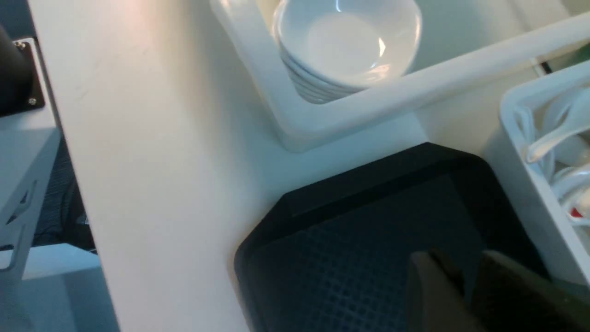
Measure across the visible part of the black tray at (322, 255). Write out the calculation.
True size ≈ 28.6 cm
Edge pixels: (244, 298), (509, 202)
Size in pixels = √((509 - 244)² + (298 - 202)²) = 282 px
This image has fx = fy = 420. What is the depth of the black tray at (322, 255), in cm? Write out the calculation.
Depth = focal length · true size / size in pixels = 420 · 28.6 / 282 = 42.6 cm
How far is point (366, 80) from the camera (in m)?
0.356
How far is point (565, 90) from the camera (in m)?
0.405
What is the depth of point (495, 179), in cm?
43.2
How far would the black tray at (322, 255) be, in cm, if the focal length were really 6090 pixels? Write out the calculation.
Depth = focal length · true size / size in pixels = 6090 · 28.6 / 282 = 617.6 cm
